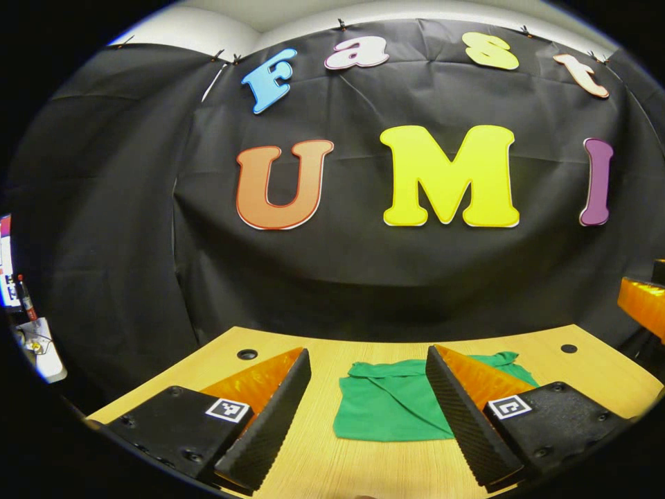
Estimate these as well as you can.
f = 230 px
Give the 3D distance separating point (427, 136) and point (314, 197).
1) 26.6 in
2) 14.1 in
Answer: 2
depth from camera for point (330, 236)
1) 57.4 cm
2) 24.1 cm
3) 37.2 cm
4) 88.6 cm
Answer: 1
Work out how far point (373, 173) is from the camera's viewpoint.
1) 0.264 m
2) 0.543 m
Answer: 2
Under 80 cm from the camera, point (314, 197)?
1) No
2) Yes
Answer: 2
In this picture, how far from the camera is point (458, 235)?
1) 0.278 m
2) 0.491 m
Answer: 2
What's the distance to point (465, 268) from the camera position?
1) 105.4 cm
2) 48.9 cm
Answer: 2
